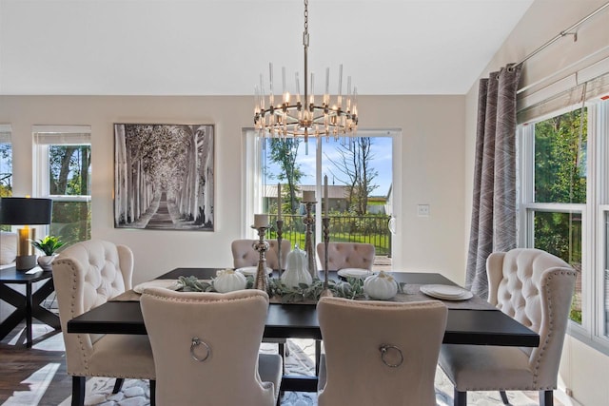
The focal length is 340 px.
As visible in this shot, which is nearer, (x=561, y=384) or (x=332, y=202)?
(x=561, y=384)

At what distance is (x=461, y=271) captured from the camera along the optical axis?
3297 millimetres

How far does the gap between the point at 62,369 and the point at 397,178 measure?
313 cm

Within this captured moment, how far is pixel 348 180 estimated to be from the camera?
3414 mm

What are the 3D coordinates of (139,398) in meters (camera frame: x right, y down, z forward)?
(-0.99, 1.17, 2.01)

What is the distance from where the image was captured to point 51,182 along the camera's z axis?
3.60 metres

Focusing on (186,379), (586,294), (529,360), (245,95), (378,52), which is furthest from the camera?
(245,95)

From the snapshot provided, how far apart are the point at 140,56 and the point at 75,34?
466 millimetres

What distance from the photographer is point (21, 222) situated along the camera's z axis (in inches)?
111

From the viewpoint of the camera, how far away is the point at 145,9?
2416mm

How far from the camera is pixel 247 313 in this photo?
110 cm

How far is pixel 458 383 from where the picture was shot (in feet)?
4.91

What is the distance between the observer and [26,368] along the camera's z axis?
2332 millimetres

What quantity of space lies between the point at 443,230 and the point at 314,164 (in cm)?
143

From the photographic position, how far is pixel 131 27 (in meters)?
2.57

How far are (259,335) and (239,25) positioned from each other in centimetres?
231

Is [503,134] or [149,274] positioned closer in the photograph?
[503,134]

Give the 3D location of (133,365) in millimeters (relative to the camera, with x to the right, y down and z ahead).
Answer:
(-824, 785, 1623)

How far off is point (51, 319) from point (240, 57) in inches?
108

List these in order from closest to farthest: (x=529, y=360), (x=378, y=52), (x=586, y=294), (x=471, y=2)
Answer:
(x=529, y=360) < (x=586, y=294) < (x=471, y=2) < (x=378, y=52)

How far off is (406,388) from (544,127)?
213 cm

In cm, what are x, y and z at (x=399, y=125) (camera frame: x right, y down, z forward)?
(93, -76, 330)

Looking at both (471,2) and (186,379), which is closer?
(186,379)
